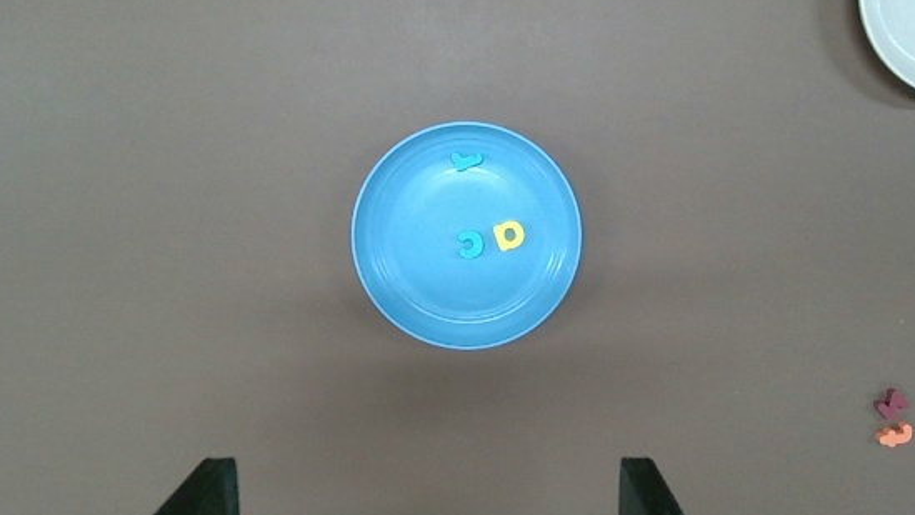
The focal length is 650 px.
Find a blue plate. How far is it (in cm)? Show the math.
Location: (464, 220)
Opposite edges: (386, 316), (546, 155)
Span in pixels = sqrt((546 - 386)**2 + (316 - 155)**2) = 227 px
Real span ~ 19.7 cm
Depth = focal length * real span / span in pixels = 650 * 19.7 / 227 = 56.4 cm
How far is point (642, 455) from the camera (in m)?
0.60
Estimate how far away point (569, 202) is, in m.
0.55
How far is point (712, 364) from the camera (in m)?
0.59
